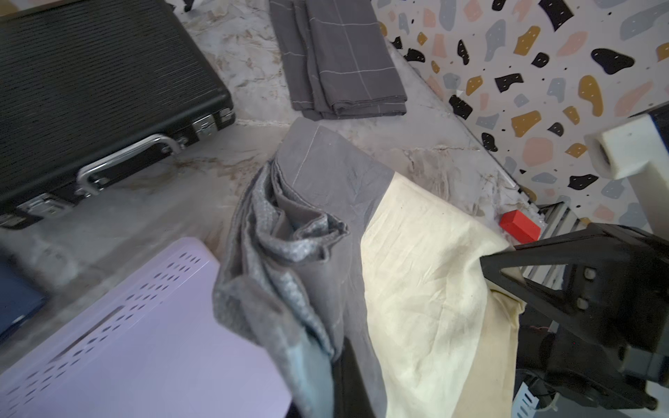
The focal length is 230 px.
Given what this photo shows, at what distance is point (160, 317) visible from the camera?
28.8 centimetres

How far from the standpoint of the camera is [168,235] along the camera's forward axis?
313mm

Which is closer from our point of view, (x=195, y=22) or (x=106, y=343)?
(x=106, y=343)

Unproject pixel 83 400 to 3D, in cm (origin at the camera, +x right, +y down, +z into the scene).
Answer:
(-27.3, 19.3, 25.6)

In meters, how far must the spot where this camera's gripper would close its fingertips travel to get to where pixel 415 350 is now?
0.112

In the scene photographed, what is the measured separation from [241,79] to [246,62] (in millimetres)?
35

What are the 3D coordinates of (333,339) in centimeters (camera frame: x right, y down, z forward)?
(0.1, 4.3, 8.5)

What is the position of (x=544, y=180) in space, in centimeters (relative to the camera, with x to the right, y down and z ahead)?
(45.1, -6.5, 49.5)

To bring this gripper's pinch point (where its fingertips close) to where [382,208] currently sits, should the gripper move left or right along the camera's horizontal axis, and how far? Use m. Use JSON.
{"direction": "right", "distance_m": 0.042}

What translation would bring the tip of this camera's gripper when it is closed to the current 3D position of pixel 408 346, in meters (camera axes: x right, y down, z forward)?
(0.058, 0.043, 0.080)

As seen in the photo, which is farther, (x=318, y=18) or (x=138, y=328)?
(x=318, y=18)

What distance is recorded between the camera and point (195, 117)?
1.009 ft

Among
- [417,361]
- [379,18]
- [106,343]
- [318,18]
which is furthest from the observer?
[379,18]

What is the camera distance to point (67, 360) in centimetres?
26.0

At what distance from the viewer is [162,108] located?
0.289 meters

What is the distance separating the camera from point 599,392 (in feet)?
0.897

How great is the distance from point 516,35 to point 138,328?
0.694 meters

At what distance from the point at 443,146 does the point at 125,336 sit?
1.837ft

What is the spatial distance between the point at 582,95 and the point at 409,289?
0.469 m

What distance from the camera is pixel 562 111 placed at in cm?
41.5

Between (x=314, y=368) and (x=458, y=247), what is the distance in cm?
17.3

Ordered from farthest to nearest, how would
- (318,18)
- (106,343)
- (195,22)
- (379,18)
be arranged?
1. (379,18)
2. (318,18)
3. (195,22)
4. (106,343)

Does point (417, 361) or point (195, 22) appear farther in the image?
point (195, 22)

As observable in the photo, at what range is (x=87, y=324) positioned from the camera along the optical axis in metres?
0.269

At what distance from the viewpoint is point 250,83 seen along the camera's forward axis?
39.5 centimetres

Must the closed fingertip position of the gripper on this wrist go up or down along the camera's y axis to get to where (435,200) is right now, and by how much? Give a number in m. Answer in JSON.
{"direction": "up", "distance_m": 0.060}

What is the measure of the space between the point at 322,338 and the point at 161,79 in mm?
363
